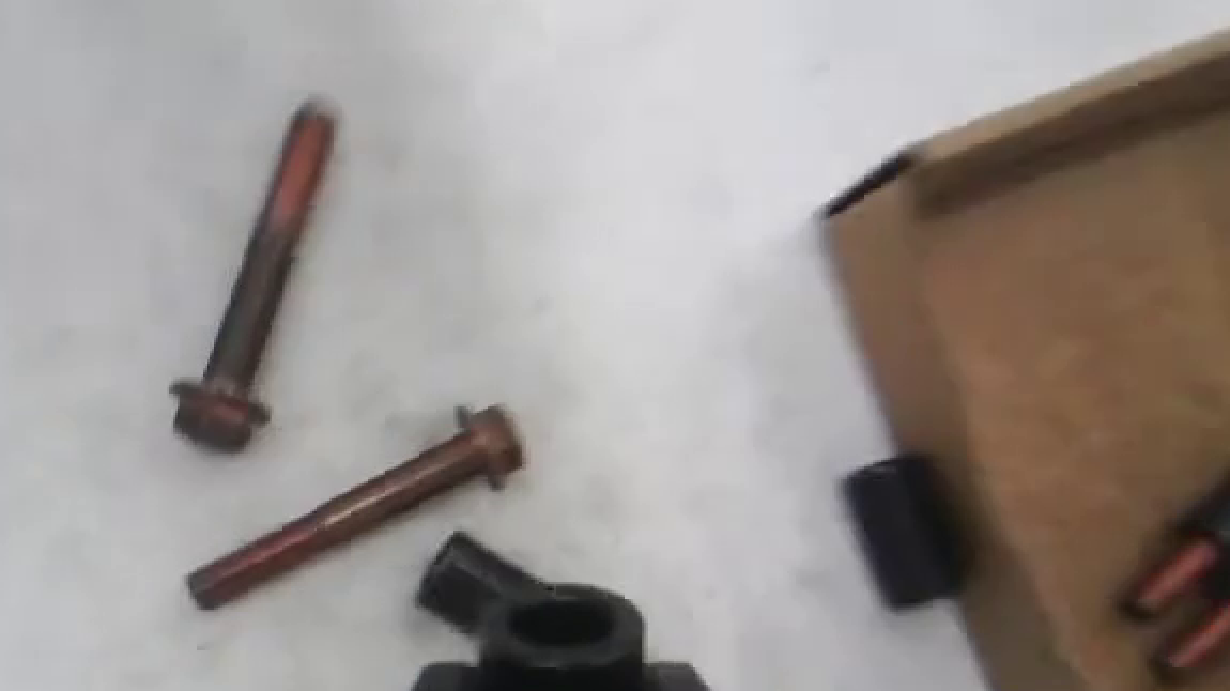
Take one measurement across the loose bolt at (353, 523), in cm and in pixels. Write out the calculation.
Actual size: about 7.3 cm
Edges: (214, 608), (512, 428)
Size in pixels = sqrt((512 - 214)^2 + (608 - 428)^2) = 348 px
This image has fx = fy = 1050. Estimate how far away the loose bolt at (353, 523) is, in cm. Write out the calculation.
Distance = focal length * actual size / size in pixels = 1050 * 7.3 / 348 = 22.0 cm
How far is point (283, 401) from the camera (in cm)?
22.6
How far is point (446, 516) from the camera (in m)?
0.233
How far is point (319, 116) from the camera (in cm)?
22.4
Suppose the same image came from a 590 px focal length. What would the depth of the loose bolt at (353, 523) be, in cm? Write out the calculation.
Distance = focal length * actual size / size in pixels = 590 * 7.3 / 348 = 12.4 cm
